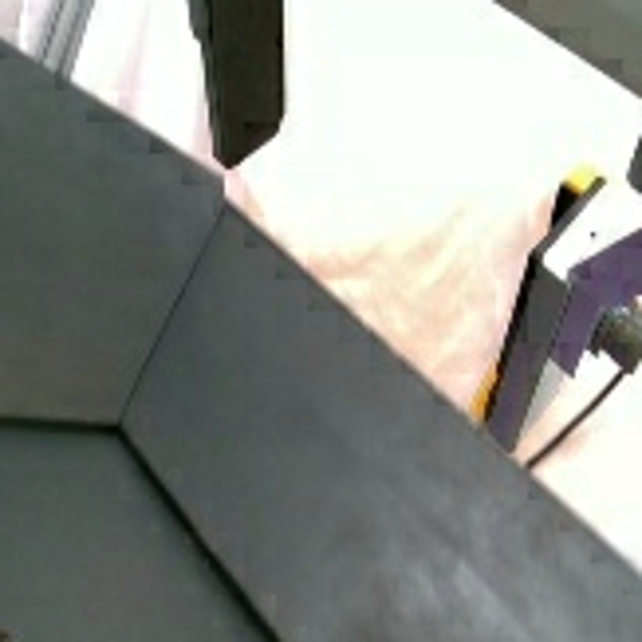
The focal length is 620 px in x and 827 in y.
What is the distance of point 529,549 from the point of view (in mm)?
422

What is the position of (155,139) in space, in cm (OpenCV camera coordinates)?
(-14.8, -12.1, 56.3)

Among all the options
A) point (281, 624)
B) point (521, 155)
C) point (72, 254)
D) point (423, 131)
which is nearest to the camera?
point (281, 624)

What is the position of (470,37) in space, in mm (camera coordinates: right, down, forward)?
(146, -207, 613)

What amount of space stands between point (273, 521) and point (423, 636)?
0.391ft

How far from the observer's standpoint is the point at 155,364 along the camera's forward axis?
51.8 cm

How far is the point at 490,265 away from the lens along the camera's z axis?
1.866 feet

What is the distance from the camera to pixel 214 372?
0.513m

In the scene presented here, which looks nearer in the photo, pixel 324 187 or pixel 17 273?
pixel 17 273

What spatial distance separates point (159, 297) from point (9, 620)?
276 millimetres

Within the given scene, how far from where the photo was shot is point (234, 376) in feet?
1.672

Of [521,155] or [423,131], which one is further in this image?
[423,131]

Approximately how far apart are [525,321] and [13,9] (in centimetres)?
100.8

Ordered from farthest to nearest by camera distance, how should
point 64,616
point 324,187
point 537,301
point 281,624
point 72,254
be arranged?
1. point 324,187
2. point 72,254
3. point 281,624
4. point 64,616
5. point 537,301

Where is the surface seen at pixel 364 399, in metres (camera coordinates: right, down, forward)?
(0.035, 0.048, 0.498)

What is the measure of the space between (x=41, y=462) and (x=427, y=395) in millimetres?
289

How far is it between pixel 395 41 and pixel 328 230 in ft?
0.527

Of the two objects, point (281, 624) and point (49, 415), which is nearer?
point (281, 624)

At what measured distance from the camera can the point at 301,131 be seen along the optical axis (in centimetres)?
69.0

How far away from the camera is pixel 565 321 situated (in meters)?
0.103

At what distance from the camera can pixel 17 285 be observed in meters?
0.428

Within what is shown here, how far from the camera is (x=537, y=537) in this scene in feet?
1.403

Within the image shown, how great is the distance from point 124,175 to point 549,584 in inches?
16.10
